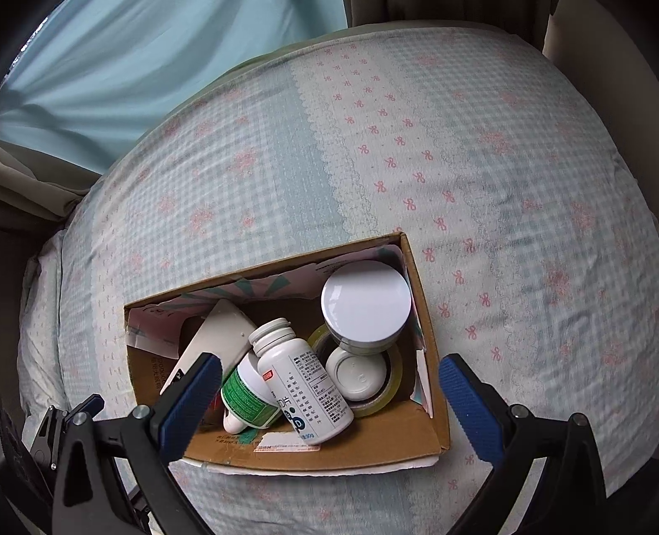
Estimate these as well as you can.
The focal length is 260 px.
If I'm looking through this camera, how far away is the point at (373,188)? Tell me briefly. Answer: Depth: 277mm.
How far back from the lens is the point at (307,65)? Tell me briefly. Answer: The point at (307,65) sits about 343mm away.
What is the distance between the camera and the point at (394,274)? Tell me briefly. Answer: That's 183mm.
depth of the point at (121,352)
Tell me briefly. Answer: Around 333mm.
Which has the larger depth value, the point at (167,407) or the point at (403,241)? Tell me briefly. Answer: The point at (403,241) is further.
